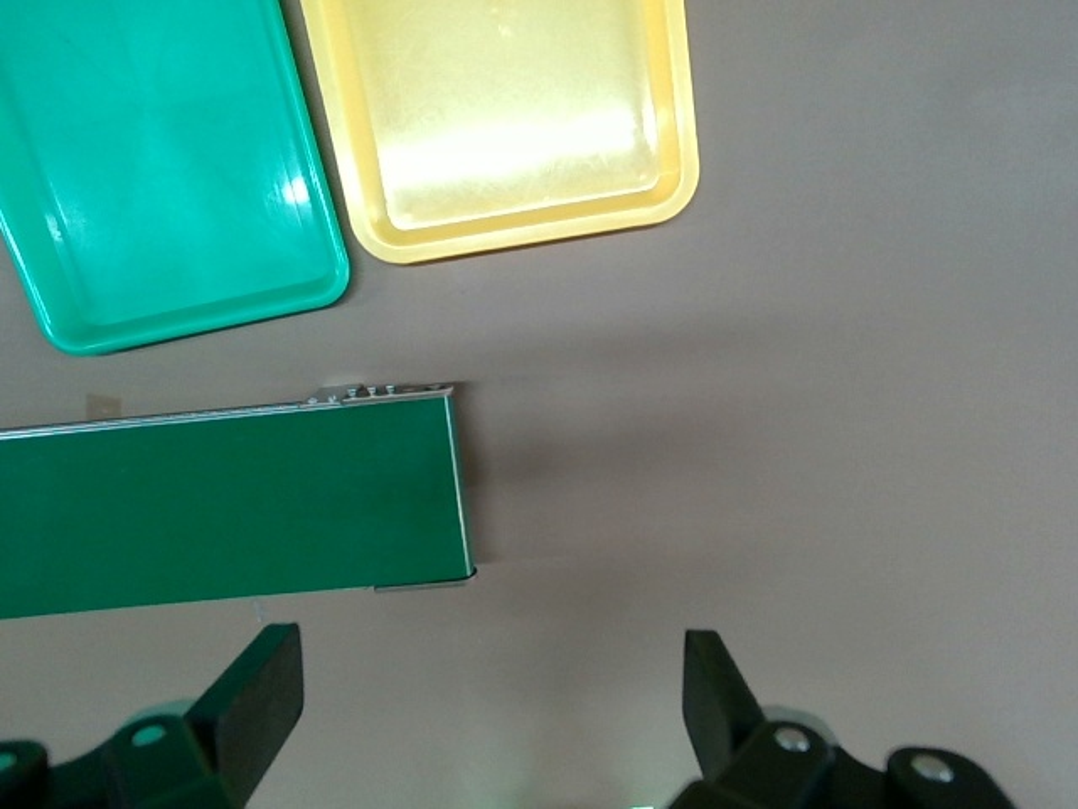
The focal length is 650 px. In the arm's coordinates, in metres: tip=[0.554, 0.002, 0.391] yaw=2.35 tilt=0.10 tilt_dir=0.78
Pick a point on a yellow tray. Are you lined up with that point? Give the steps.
Yellow tray: pixel (496, 125)
Where the gripper would land: (525, 375)
Gap right in the image ≈ -0.019 m
Gap up in the image ≈ 0.196 m
Image right, in the arm's axes = (cos(yaw), sin(yaw)) = (cos(2.35), sin(2.35)) = (-0.703, 0.711)
Image up, in the arm's axes = (-sin(yaw), cos(yaw)) = (-0.711, -0.703)
Move = gap right · image right + gap up · image up = -0.019 · (-0.703, 0.711) + 0.196 · (-0.711, -0.703) = (-0.126, -0.151) m
New position = tip + move = (0.554, 0.002) + (-0.126, -0.151) = (0.428, -0.149) m
Length of the move = √((-0.126)² + (-0.151)²) = 0.197 m
Lined up (within 0.02 m)? 0.197 ≥ 0.02, so no
